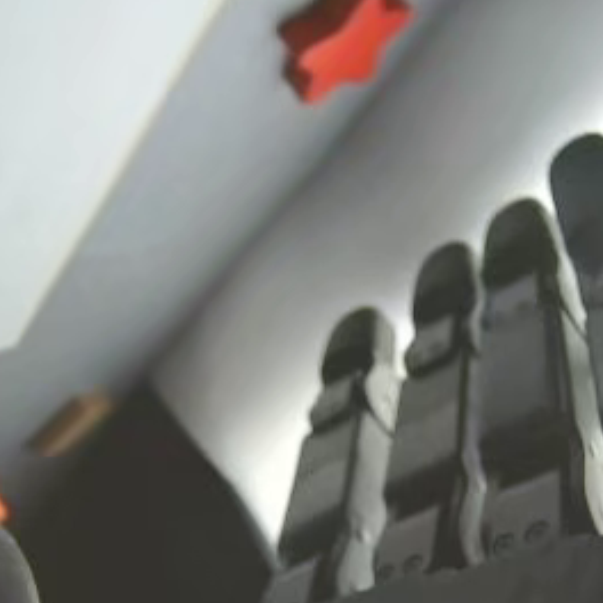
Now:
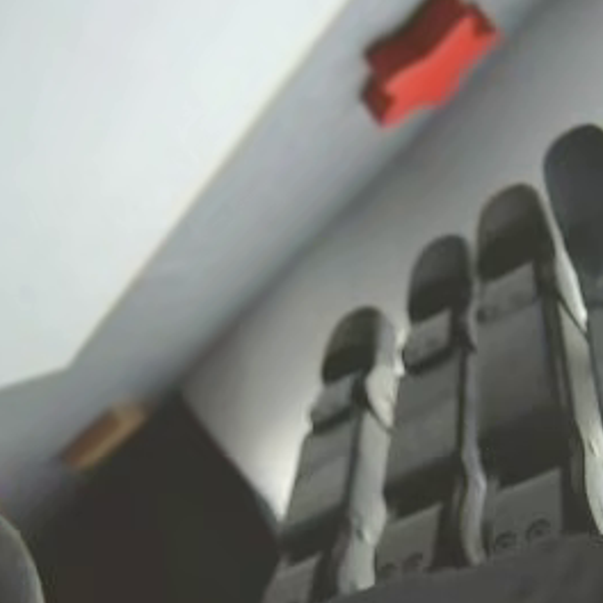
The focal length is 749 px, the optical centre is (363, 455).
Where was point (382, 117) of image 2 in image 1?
[304, 95]
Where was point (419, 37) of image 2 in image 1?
[328, 14]
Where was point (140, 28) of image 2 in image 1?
out of view
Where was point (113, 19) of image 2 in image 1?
out of view
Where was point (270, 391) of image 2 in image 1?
[233, 378]
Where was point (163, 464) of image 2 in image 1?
[137, 456]
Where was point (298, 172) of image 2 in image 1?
[230, 152]
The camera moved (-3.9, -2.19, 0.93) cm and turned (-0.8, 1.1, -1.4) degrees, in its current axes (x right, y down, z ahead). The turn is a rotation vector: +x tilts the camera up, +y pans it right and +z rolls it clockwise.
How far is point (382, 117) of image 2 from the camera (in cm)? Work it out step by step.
Same point in image 1: (304, 95)
Lens distortion: small
With the camera's turn undone = (304, 95) rotated by (0.8, -1.1, 1.4) degrees = (298, 80)
Shift in x = 298 − 382 = -84 px
Pixels from centre = 298 − 363 = -65 px
Depth = (focal length × move right − pixels from centre × move ahead) ÷ shift = (749 × (-3.9) − (-65) × 0.93) ÷ (-84) = (-2921.1 − (-60.45)) ÷ (-84) = -2860.65 ÷ (-84) = 34.1 cm
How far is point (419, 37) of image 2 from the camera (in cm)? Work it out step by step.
Same point in image 1: (328, 14)
Lens distortion: small
With the camera's turn undone = (328, 14) rotated by (0.8, -1.1, 1.4) degrees = (324, -2)
Shift in x = 324 − 419 = -95 px
Pixels from centre = 324 − 363 = -39 px
Depth = (focal length × move right − pixels from centre × move ahead) ÷ shift = (749 × (-3.9) − (-39) × 0.93) ÷ (-95) = (-2921.1 − (-36.27)) ÷ (-95) = -2884.83 ÷ (-95) = 30.4 cm
